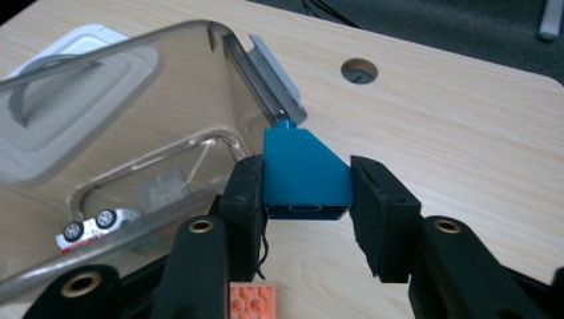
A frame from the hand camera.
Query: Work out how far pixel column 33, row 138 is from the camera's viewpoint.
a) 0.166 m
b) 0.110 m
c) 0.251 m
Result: c
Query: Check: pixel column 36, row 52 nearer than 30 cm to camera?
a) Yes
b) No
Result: b
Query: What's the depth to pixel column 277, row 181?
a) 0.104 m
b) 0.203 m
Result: a
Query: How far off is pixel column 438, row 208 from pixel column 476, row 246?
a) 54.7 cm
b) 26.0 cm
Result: b
